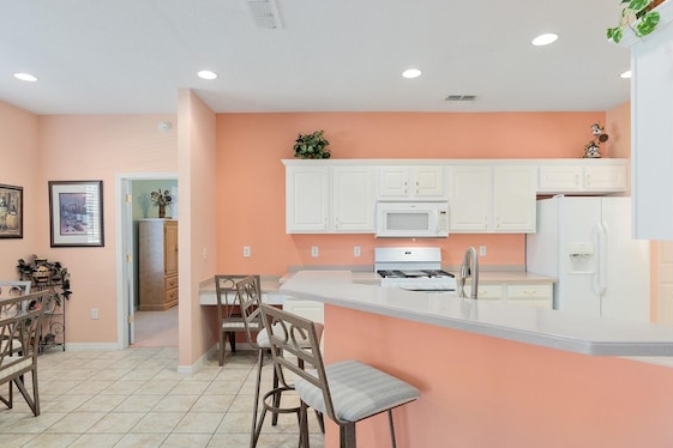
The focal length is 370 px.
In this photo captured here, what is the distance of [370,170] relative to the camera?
156 inches

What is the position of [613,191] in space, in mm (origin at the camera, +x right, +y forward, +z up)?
(2925, 3941, 346)

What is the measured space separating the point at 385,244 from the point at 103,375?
125 inches

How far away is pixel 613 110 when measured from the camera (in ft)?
13.6

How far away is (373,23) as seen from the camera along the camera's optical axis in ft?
8.01

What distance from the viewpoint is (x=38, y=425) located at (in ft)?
8.57

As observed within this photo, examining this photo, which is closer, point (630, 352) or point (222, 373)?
point (630, 352)

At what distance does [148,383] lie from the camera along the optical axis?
3.33 metres

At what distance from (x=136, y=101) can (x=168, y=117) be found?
17.8 inches

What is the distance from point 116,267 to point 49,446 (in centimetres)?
227

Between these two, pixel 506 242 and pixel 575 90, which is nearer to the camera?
pixel 575 90

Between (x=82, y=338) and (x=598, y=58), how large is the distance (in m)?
5.88

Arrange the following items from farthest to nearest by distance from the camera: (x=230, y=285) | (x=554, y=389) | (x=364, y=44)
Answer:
(x=230, y=285)
(x=364, y=44)
(x=554, y=389)

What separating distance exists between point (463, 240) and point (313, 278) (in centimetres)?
259

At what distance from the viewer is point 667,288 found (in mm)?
3438

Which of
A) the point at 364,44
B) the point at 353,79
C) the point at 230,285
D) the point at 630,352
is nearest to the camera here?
the point at 630,352

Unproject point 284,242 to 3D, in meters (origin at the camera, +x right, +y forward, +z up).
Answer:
(-0.60, 4.30, -0.22)

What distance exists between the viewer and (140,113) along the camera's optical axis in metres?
4.30

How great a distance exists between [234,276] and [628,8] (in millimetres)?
3415

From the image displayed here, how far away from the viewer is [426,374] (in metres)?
1.53

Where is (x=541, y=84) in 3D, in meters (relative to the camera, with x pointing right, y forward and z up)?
(1.91, 3.48, 1.30)

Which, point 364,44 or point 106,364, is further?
point 106,364

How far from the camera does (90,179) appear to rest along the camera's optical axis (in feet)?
14.2
